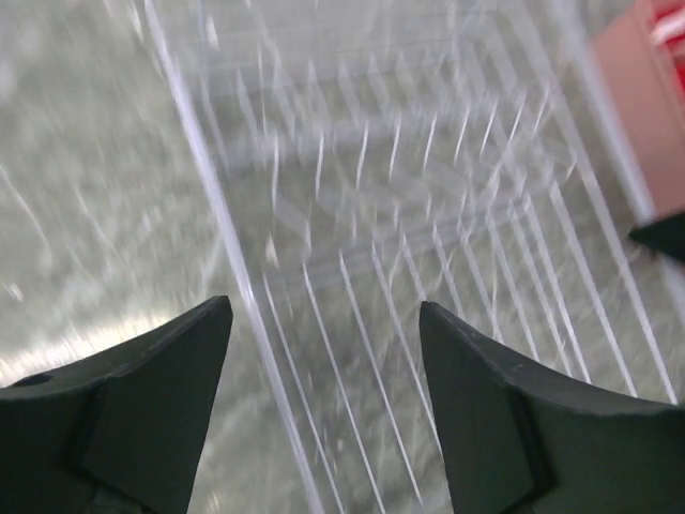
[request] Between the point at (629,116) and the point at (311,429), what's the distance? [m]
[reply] The 3D distance between the point at (629,116) and the point at (311,429) comes to 0.459 metres.
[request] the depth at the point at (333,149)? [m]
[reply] The camera sees the point at (333,149) at a depth of 0.372 metres.
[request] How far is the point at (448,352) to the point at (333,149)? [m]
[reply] A straight line from the point at (448,352) to the point at (333,149) would be 0.290 metres long.
